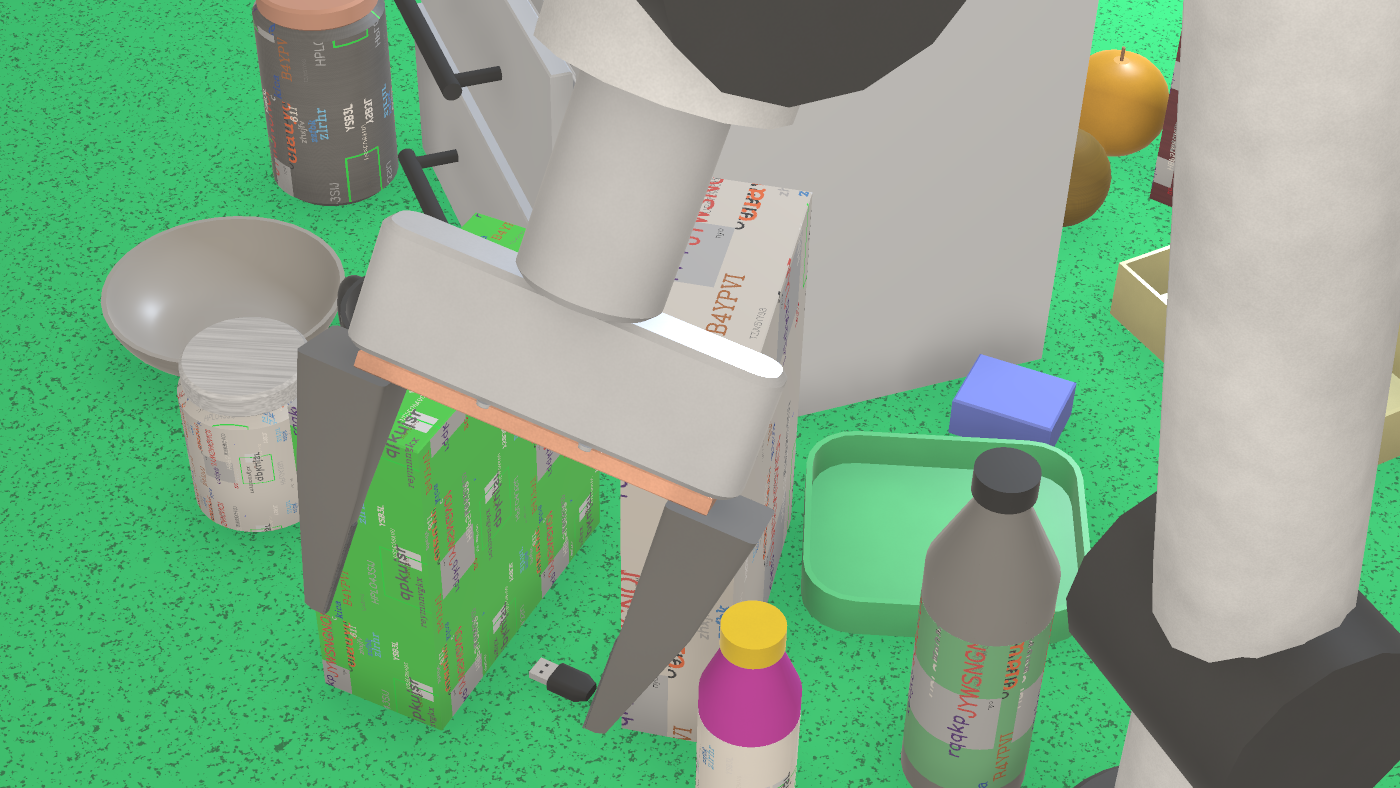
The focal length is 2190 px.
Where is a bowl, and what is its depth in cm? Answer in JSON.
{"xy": [218, 283], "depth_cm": 137.0}
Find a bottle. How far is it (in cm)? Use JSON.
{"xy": [982, 634], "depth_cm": 99.5}
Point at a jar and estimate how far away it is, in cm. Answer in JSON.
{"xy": [241, 421], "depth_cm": 115.8}
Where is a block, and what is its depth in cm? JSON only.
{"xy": [1011, 403], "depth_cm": 127.0}
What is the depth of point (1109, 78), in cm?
146.6
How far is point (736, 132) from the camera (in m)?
1.146
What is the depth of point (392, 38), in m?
1.606
